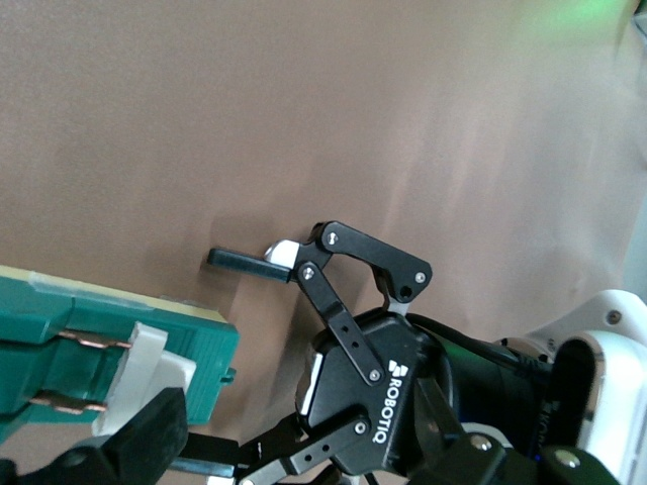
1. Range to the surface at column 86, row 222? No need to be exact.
6 inches
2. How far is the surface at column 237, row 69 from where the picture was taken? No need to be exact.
7 inches
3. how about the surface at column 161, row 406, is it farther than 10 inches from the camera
No
